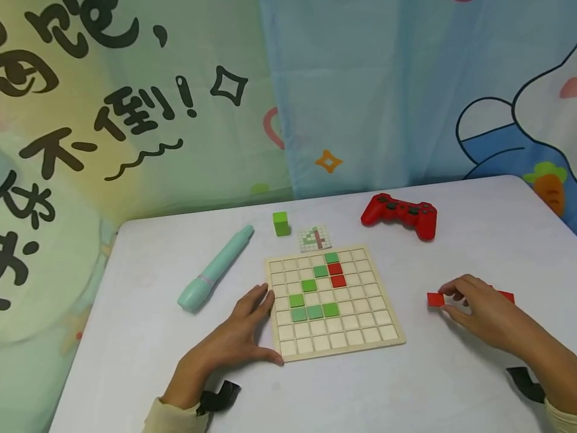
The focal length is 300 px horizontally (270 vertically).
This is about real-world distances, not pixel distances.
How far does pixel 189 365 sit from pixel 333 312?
256 mm

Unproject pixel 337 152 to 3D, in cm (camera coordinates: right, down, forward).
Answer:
(10.8, -15.7, 65.7)

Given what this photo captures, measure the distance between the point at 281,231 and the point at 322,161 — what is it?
0.204 m

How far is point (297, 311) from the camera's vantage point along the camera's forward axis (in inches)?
21.56

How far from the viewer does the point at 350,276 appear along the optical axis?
23.08 inches

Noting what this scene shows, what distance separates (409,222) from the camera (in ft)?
2.095

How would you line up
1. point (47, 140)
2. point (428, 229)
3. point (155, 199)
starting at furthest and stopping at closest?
1. point (155, 199)
2. point (428, 229)
3. point (47, 140)

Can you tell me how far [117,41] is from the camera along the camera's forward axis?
0.461 m

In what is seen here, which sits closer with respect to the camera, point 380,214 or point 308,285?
point 308,285

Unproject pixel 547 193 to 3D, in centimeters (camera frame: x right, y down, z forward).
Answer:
(58.5, -5.9, 68.0)

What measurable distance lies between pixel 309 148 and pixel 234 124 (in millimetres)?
173

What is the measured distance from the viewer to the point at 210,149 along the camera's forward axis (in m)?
0.636

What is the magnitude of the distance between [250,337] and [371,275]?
10.26 inches

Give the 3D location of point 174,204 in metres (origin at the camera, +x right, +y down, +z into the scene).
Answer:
(-0.285, -0.033, 0.740)

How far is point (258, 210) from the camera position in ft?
2.430

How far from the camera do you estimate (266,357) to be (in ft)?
1.580

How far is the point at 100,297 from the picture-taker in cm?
59.7

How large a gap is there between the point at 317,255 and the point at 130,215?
1.515 ft

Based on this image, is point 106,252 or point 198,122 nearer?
point 198,122

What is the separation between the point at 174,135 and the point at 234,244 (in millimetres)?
278

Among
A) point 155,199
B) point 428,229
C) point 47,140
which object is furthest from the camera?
point 155,199

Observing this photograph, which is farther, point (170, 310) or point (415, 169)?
point (415, 169)

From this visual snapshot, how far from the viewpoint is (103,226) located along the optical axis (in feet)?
2.154
